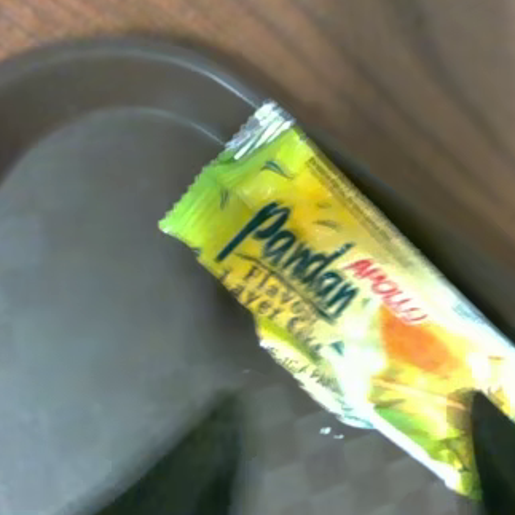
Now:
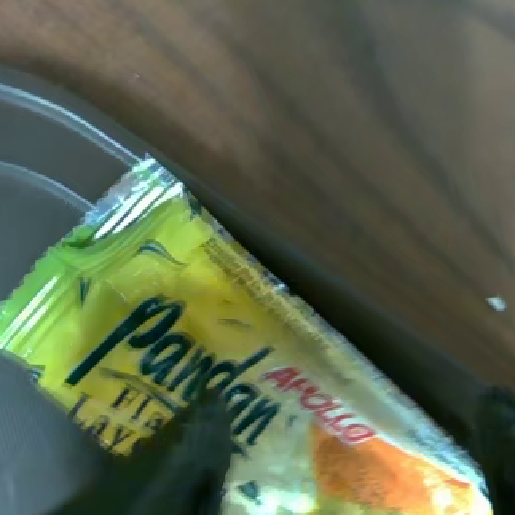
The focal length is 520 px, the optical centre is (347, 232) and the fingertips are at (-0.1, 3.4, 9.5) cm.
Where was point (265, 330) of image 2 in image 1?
[347, 229]
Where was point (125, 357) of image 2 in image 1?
[252, 245]
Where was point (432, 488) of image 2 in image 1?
[474, 361]
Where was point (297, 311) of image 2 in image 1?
[371, 213]
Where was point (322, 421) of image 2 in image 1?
[389, 303]
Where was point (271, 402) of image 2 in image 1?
[352, 286]
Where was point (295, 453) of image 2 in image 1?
[370, 326]
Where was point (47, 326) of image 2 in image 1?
[203, 220]
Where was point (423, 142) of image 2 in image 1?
[466, 93]
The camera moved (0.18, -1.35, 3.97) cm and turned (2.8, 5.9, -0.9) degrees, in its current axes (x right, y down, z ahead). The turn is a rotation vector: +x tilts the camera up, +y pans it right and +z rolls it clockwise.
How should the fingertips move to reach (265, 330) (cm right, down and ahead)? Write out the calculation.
In image 1: (347, 229)
Lens distortion: small
With the camera's turn undone = (347, 229) rotated by (-2.8, -5.9, 0.9) degrees = (293, 254)
Disparity in y = 254 - 330 = -76 px
Pixels from centre = 254 - 232 = 22 px
Depth = (focal length × move down - pixels from centre × move ahead) / disparity = (520 × (-1.35) - 22 × 3.97) / (-76) = (-702 - 87.34) / (-76) = -789.34 / (-76) = 10.4 cm
Right of the camera = (x - centre x) × depth / focal length = (265 - 347) × 10.4 / 520 = -1.6 cm
Down from the camera = (y - centre y) × depth / focal length = (330 - 232) × 10.4 / 520 = 2.0 cm
From the fingertips = (right, down, depth) - fingertips = (-1.6, 2.0, 10.4) - (-0.1, 3.4, 9.5) = (-1.5, -1.4, 0.9) cm
Between the fingers? maybe
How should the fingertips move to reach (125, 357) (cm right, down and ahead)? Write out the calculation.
In image 1: (252, 245)
Lens distortion: small
With the camera's turn undone = (252, 245) rotated by (-2.8, -5.9, 0.9) degrees = (195, 269)
Disparity in y = 269 - 357 = -88 px
Pixels from centre = 269 - 232 = 37 px
Depth = (focal length × move down - pixels from centre × move ahead) / disparity = (520 × (-1.35) - 37 × 3.97) / (-88) = (-702 - 146.89) / (-88) = -848.89 / (-88) = 9.6 cm
Right of the camera = (x - centre x) × depth / focal length = (125 - 347) × 9.6 / 520 = -4.1 cm
Down from the camera = (y - centre y) × depth / focal length = (357 - 232) × 9.6 / 520 = 2.3 cm
From the fingertips = (right, down, depth) - fingertips = (-4.1, 2.3, 9.6) - (-0.1, 3.4, 9.5) = (-4.0, -1.1, 0.1) cm
Between the fingers? maybe
